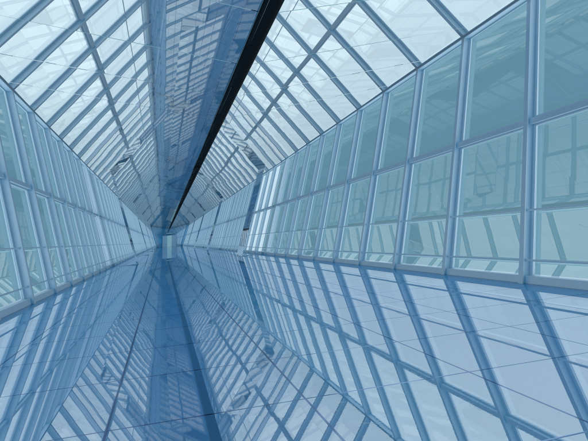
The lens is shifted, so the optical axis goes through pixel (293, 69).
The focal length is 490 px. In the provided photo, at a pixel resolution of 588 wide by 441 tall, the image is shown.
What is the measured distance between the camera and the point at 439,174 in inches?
1481

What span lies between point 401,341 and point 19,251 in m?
7.60

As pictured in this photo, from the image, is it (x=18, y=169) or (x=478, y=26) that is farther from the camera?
(x=18, y=169)

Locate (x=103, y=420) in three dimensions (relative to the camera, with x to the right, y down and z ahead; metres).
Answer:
(-0.99, 1.82, 2.53)

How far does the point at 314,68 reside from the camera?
9413 millimetres

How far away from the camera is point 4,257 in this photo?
758 inches

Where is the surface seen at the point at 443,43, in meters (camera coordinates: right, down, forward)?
(3.13, -0.53, 10.22)

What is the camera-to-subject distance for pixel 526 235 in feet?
22.3

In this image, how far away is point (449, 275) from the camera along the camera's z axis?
8.18 m

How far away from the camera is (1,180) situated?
8941mm

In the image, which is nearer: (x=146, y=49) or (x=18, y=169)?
(x=146, y=49)

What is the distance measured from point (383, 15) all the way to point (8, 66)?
24.5 feet

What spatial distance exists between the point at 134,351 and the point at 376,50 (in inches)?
260

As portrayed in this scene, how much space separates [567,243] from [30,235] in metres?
41.7

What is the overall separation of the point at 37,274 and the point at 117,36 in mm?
16044

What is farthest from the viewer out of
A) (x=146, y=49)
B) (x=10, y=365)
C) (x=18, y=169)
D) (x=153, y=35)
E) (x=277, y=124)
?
(x=18, y=169)

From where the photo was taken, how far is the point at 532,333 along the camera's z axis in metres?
3.72

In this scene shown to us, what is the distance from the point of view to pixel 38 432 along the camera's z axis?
242 cm

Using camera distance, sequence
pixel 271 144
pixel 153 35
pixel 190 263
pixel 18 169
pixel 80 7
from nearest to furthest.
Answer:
pixel 80 7, pixel 153 35, pixel 271 144, pixel 190 263, pixel 18 169

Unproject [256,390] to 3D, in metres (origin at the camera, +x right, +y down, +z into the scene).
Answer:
(-0.22, 1.87, 2.83)

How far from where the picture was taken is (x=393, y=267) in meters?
10.2

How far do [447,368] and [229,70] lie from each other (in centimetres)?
606

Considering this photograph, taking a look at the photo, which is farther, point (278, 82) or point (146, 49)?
point (278, 82)
